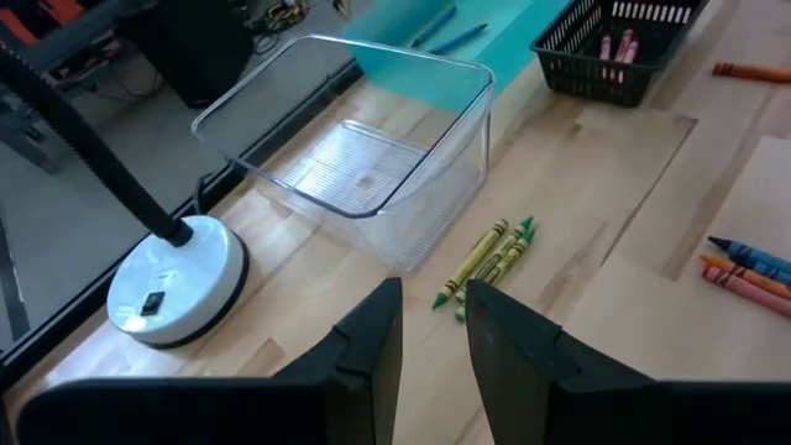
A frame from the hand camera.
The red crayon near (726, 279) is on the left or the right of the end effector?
right

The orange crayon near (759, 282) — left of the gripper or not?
no

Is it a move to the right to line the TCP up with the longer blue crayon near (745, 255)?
yes

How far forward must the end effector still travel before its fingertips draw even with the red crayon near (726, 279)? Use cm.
approximately 12.9 cm

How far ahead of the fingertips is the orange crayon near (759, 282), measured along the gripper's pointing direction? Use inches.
approximately 4.8 in

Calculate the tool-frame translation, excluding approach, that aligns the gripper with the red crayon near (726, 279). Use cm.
19.7 cm right and 6.3 cm down

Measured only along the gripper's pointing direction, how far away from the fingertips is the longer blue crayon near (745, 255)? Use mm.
approximately 139 mm

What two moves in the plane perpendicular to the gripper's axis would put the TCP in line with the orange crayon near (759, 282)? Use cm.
21.3 cm right and 6.1 cm down

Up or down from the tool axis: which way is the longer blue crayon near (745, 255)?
down

